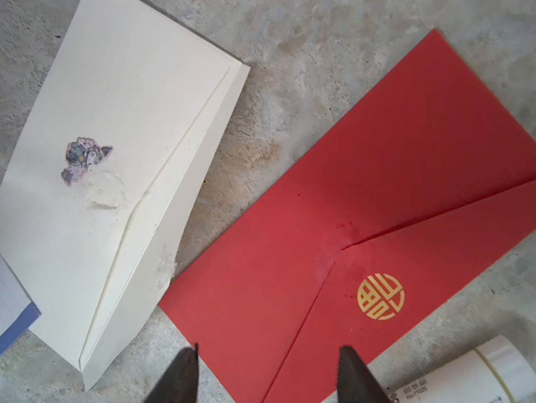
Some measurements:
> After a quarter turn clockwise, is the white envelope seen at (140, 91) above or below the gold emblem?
above
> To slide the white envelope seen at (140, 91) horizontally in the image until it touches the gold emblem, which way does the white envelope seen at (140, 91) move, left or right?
right
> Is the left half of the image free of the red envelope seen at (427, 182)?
yes
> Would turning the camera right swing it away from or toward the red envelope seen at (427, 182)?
toward
